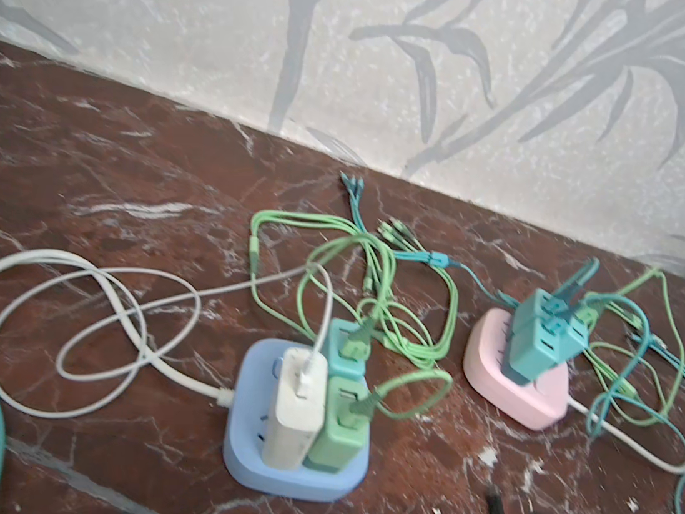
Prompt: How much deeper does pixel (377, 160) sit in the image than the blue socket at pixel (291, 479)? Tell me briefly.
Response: Pixel (377, 160) sits 38.8 centimetres further back.

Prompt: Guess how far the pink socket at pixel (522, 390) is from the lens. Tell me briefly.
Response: The pink socket at pixel (522, 390) sits about 38.2 centimetres away.

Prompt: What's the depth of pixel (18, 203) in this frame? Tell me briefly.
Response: Depth: 34.2 centimetres.

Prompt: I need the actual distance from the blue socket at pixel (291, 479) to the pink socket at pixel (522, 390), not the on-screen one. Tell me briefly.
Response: roughly 23.7 centimetres

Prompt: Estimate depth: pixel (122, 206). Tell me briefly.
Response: I'd estimate 38.2 centimetres.

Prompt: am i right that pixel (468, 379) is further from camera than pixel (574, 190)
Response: No.

